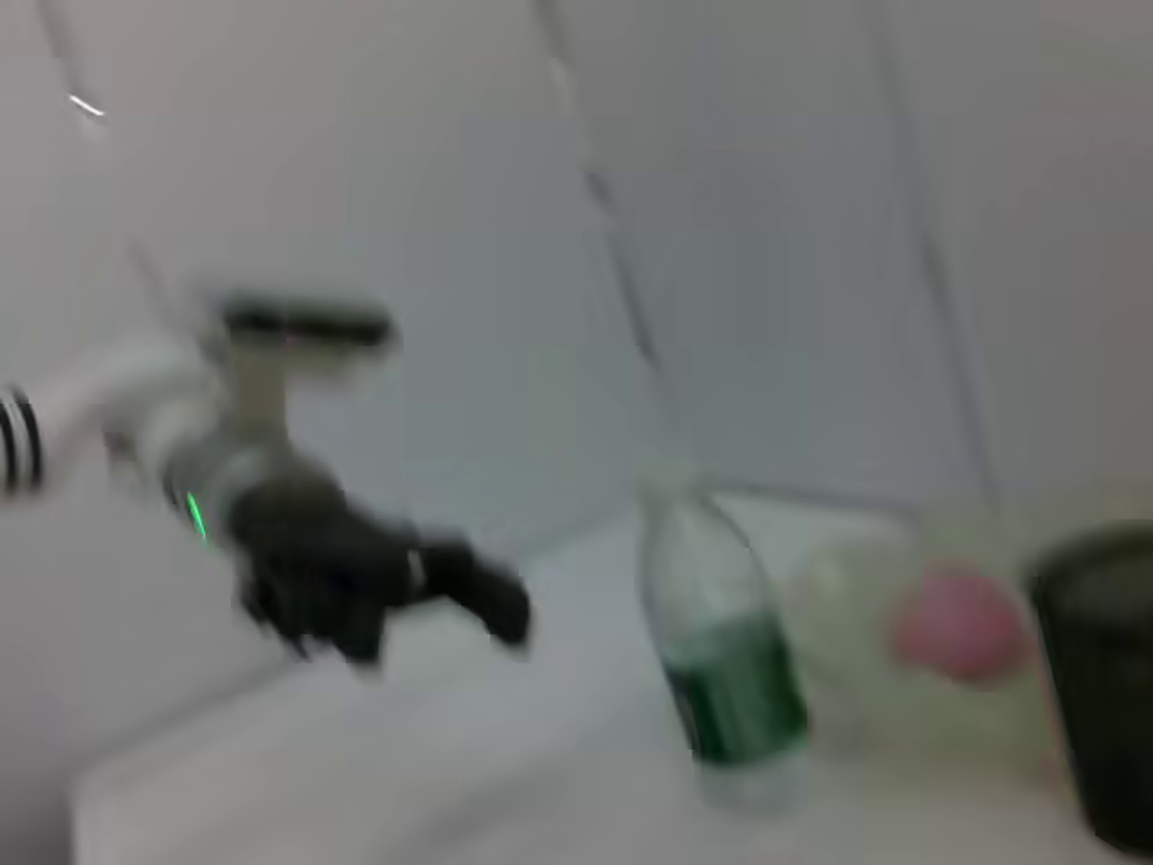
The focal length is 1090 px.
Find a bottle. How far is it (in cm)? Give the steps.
Location: (707, 590)
Endpoints: (673, 478), (769, 807)
Apparent span = √((769 − 673)² + (807 − 478)²) = 343 px
True span ≈ 15.4 cm
Distance = focal length × true span ÷ apparent span = 1090 × 15.4 ÷ 343 = 48.9 cm
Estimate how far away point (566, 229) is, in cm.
103.5
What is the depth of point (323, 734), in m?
0.794
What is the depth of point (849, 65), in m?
0.708
